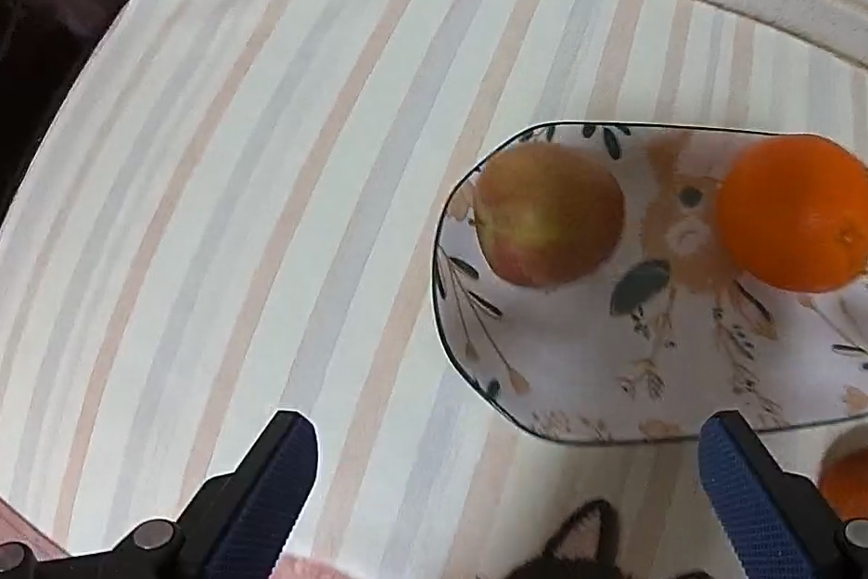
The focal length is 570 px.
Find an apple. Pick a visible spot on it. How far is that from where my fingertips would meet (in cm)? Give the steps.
Where the fingertips would meet: pixel (503, 408), depth ≈ 13.1 cm
Apple: pixel (550, 216), depth ≈ 22.8 cm
Forward = object depth - fingertip depth = 22.8 - 13.1 = 9.7 cm
Right of the fingertips ≈ 1.9 cm
Down from the fingertips ≈ -5.2 cm
Straight-line distance = √(forward² + right² + down²) = √(9.7² + 1.9² + (-5.2)²) = 11.2 cm
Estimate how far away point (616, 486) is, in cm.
25.9
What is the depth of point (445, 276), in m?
0.260
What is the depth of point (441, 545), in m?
0.248
